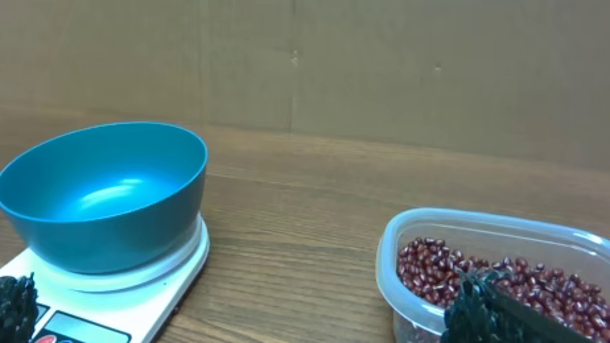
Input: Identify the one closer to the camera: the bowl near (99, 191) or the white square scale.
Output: The white square scale
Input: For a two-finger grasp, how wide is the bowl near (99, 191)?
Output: 13.6 cm
